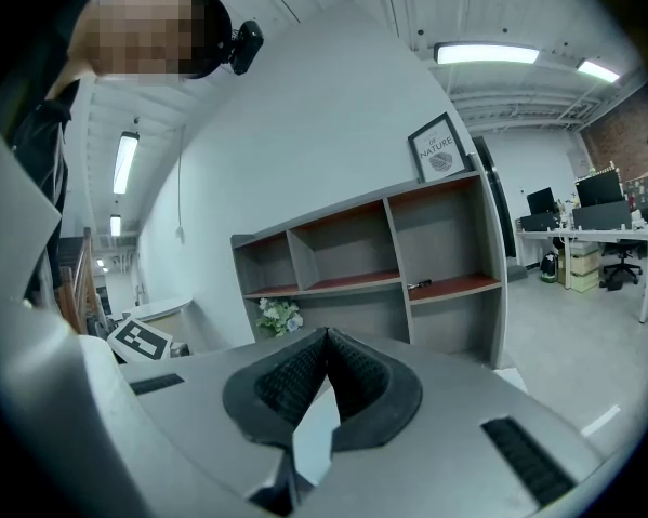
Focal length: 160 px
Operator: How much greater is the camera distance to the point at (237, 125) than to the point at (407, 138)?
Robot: 331 mm
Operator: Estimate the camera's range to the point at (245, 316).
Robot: 869 mm
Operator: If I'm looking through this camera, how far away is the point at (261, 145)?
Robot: 679 mm
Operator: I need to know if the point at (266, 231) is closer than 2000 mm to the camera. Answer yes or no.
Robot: yes
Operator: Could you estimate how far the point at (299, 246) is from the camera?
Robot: 543 mm
